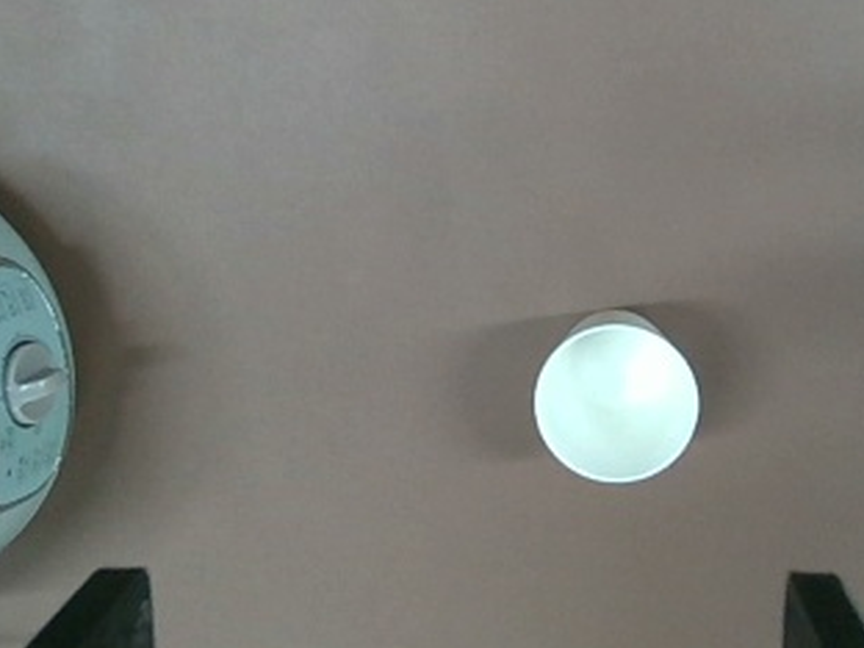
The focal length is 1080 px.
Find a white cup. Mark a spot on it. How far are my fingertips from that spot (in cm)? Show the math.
Where the fingertips would meet: at (467, 631), depth ~ 16.4 cm
White cup: at (616, 400), depth ~ 53.5 cm
Forward = object depth - fingertip depth = 53.5 - 16.4 = 37.1 cm
Right of the fingertips ~ 5.1 cm
Down from the fingertips ~ 2.5 cm
Total distance = sqrt(forward**2 + right**2 + down**2) = sqrt(37.1**2 + 5.1**2 + 2.5**2) = 37.5 cm
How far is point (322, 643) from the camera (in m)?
0.617
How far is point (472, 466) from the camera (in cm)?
60.0
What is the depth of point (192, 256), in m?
0.588
